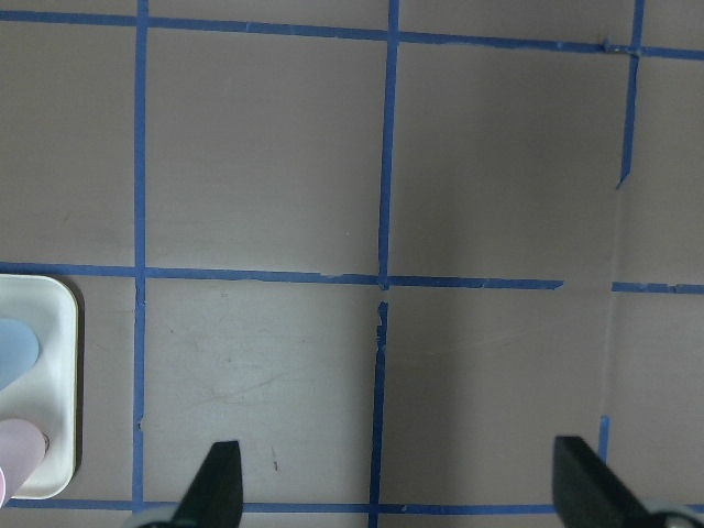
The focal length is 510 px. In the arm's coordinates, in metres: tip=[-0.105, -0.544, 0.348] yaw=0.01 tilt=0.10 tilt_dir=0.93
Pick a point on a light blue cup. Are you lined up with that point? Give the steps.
Light blue cup: at (18, 340)
Going straight down, the gripper lands at: (348, 312)
Error right in the image ~ -0.304 m
Error up in the image ~ -0.013 m
Image right, in the arm's axes = (cos(yaw), sin(yaw)) = (cos(0.01), sin(0.01)) = (1.000, 0.010)
Image up, in the arm's axes = (-sin(yaw), cos(yaw)) = (-0.010, 1.000)
Move = error right * image right + error up * image up = -0.304 * (1.000, 0.010) + (-0.013) * (-0.010, 1.000) = (-0.304, -0.016) m
Target = tip + move = (-0.105, -0.544) + (-0.304, -0.016) = (-0.409, -0.560) m
Length of the move = sqrt((-0.304)**2 + (-0.016)**2) = 0.304 m
Lined up (within 0.02 m)? 0.304 >= 0.02, so no
